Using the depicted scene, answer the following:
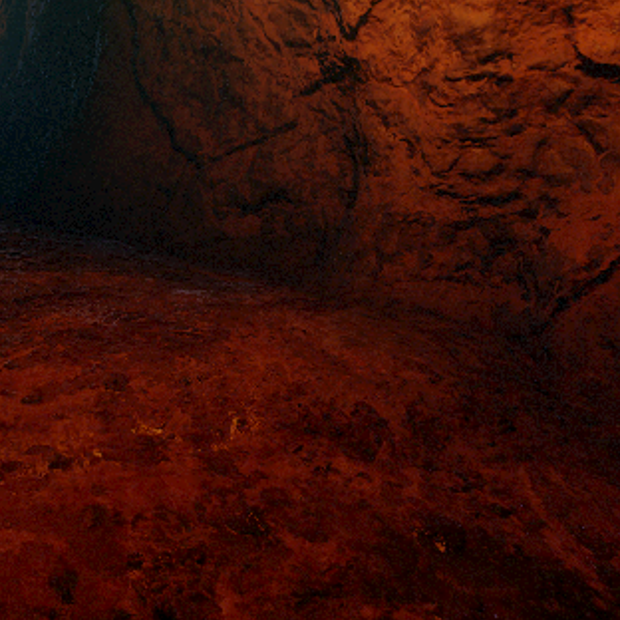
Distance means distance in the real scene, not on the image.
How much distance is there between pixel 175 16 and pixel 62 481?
5.09 metres

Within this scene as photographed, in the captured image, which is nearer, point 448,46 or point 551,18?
point 551,18

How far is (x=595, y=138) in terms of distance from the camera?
3.95 metres

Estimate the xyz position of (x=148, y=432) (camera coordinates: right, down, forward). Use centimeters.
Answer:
(-66, 48, 255)

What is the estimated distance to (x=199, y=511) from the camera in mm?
2159

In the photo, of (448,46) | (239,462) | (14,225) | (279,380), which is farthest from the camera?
(14,225)

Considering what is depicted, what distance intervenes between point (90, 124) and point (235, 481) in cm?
493

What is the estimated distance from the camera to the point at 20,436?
231cm

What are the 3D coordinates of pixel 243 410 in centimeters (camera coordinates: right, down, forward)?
(-30, 41, 275)

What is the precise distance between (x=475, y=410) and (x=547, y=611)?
1.07 m

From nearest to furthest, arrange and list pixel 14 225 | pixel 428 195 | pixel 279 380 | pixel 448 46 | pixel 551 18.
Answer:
pixel 279 380 → pixel 551 18 → pixel 448 46 → pixel 428 195 → pixel 14 225

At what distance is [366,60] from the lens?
4505mm

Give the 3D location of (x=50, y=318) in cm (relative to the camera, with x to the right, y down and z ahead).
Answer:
(-142, 5, 331)

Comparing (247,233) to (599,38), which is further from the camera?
(247,233)

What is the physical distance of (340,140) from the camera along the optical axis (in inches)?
204

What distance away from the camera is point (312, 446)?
8.81 ft

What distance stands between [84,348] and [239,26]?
3.67m

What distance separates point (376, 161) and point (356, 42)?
88 centimetres

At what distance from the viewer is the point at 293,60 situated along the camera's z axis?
5.25 m

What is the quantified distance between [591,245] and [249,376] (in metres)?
2.08

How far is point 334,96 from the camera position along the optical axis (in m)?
5.10

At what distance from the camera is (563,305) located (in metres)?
3.84

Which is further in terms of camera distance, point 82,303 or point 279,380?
point 82,303
